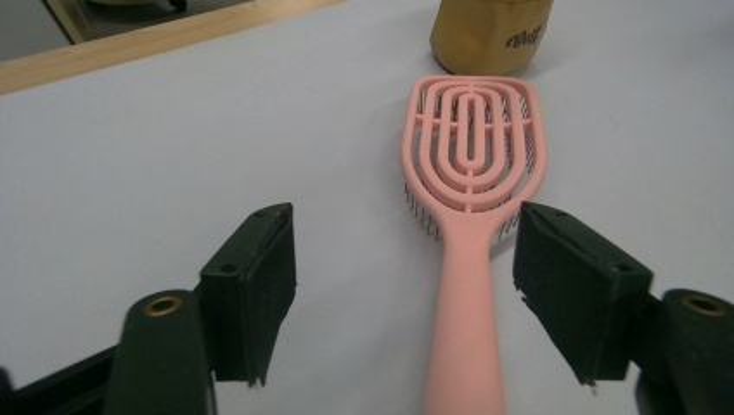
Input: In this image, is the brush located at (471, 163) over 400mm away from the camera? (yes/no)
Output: No
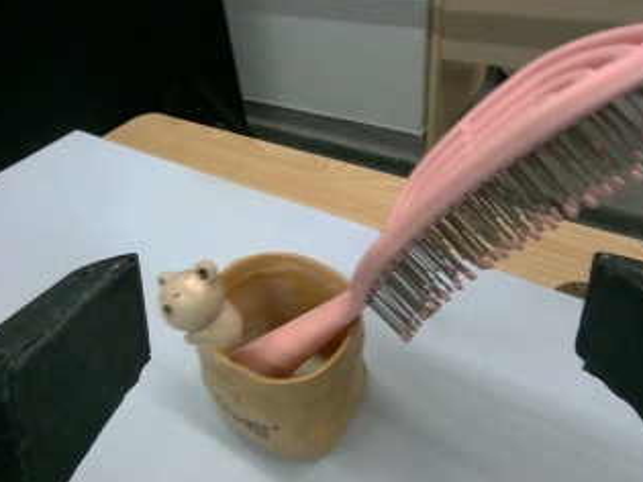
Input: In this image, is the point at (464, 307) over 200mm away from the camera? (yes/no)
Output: Yes
